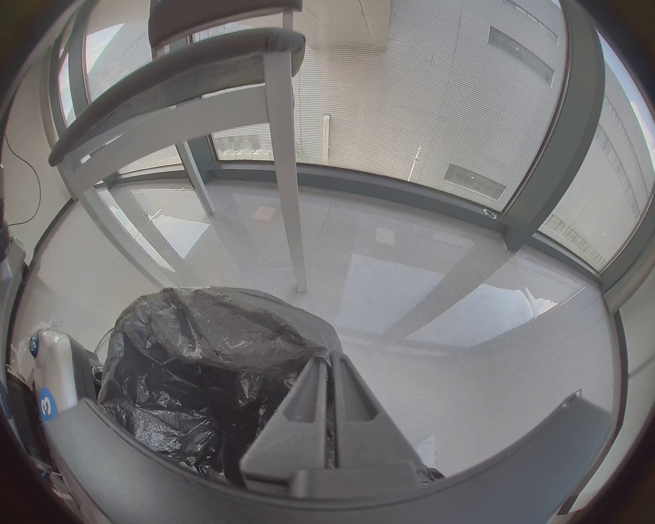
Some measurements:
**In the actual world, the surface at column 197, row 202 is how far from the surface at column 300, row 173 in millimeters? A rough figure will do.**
473mm

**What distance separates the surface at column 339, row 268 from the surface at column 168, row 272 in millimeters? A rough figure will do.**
526mm

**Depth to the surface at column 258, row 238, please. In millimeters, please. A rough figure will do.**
520mm

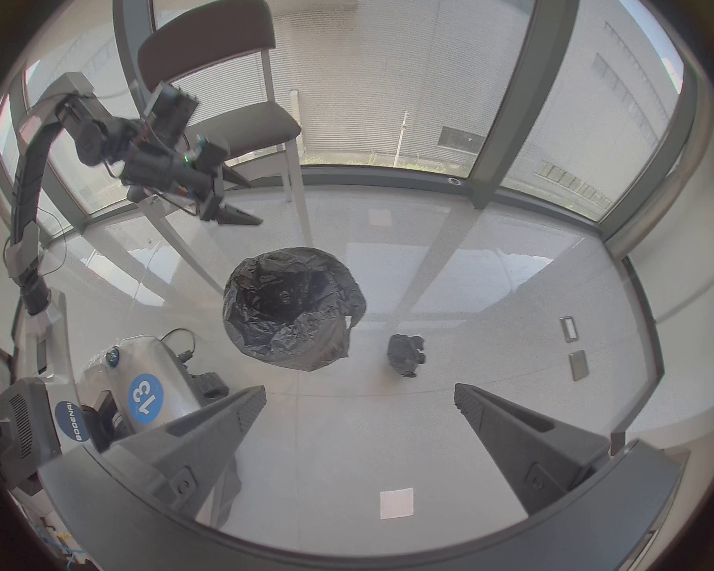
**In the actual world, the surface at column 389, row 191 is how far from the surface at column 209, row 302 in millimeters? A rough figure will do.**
886mm

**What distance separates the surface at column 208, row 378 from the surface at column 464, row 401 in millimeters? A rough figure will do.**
546mm

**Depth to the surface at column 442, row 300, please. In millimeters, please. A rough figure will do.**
640mm

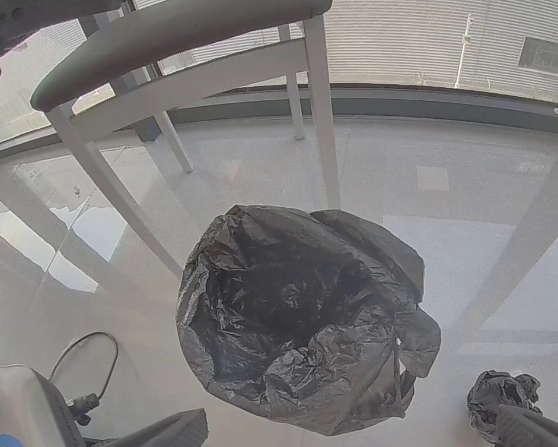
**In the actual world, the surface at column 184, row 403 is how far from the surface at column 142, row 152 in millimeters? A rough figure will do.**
831mm

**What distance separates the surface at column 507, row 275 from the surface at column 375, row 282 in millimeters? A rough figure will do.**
409mm

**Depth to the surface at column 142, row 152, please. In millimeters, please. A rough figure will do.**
1037mm

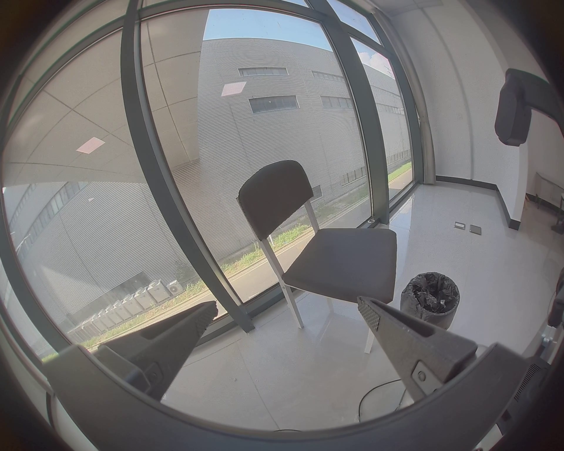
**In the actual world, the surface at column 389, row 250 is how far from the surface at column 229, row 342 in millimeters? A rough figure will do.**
944mm

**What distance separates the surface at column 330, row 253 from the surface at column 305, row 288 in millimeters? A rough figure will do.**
166mm

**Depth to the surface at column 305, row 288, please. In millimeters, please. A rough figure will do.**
477mm

